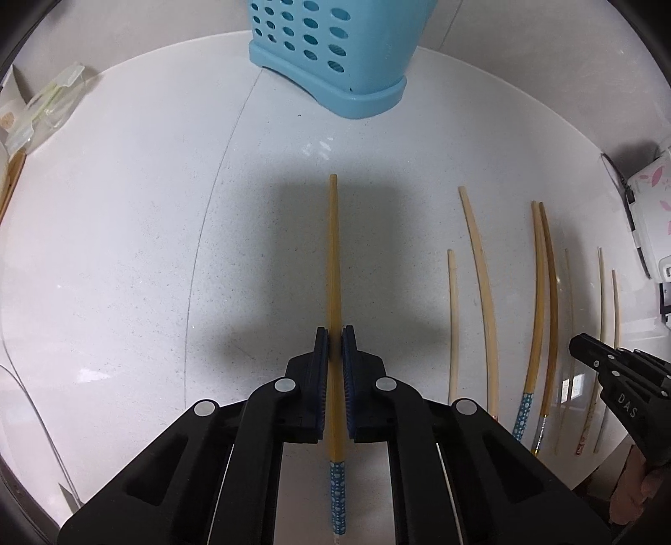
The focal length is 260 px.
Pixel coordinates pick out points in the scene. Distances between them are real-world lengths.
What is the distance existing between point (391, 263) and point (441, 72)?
0.815ft

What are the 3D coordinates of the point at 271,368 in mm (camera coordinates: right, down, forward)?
(-33, 50, 130)

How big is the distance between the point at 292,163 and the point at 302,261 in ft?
0.224

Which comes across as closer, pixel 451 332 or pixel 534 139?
pixel 451 332

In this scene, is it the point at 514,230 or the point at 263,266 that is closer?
the point at 263,266

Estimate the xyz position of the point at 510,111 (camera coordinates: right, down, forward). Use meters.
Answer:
(0.214, -0.198, 0.208)

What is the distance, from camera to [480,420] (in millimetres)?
57

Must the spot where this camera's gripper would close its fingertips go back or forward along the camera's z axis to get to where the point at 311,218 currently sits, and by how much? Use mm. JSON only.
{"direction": "forward", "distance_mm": 20}

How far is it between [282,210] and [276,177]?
25 mm

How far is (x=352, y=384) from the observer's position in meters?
0.079

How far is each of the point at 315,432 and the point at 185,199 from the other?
156 millimetres

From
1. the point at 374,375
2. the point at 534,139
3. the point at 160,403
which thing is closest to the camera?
the point at 374,375

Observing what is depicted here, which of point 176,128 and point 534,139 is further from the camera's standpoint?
point 534,139

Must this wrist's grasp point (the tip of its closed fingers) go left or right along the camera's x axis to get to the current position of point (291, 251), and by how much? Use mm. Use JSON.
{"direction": "left", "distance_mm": 23}

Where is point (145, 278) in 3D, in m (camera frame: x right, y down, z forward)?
(-0.118, 0.002, 0.132)

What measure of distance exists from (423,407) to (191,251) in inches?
5.67

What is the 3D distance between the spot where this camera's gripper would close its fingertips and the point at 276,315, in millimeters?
33

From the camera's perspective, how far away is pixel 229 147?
0.515ft

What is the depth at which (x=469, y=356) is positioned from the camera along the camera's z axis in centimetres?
14.1

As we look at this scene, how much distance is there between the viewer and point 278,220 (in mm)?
148

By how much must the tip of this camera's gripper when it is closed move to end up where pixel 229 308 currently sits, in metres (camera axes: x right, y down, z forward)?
(-0.057, -0.017, 0.004)

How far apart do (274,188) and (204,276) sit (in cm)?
6.8

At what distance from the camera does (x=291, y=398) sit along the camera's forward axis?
2.81 inches

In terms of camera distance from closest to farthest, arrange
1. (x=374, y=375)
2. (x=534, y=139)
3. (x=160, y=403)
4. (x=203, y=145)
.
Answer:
(x=374, y=375), (x=160, y=403), (x=203, y=145), (x=534, y=139)

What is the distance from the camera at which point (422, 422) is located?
0.059 metres

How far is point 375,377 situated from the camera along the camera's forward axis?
0.272 feet

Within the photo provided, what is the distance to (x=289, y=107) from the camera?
0.170m
